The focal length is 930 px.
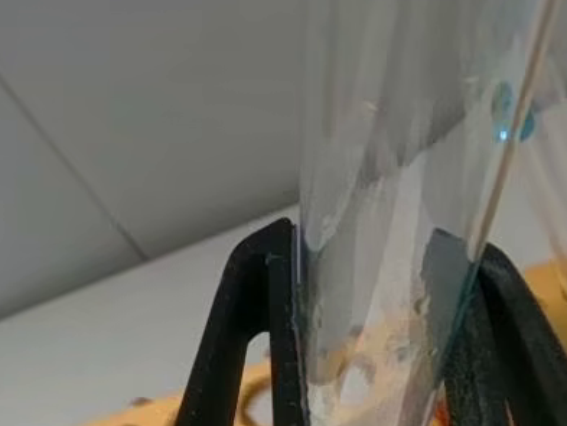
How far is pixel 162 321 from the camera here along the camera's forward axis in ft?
1.72

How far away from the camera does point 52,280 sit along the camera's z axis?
1.930 feet

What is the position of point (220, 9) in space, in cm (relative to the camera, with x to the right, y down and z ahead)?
(-3.2, -10.3, 48.4)

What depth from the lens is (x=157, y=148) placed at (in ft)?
1.75

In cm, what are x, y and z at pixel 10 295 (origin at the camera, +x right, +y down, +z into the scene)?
(-17.4, 5.3, 59.3)

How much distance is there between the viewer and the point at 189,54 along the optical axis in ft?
1.63

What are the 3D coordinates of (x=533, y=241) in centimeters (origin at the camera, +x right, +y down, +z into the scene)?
(12.1, 1.4, 45.1)

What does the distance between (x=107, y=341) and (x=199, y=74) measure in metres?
0.16

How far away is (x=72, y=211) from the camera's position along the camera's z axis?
0.56 metres

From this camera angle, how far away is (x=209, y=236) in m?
0.57

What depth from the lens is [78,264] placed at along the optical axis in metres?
0.58

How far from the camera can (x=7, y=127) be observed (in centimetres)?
51.7

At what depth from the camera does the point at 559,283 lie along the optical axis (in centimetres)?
30.8
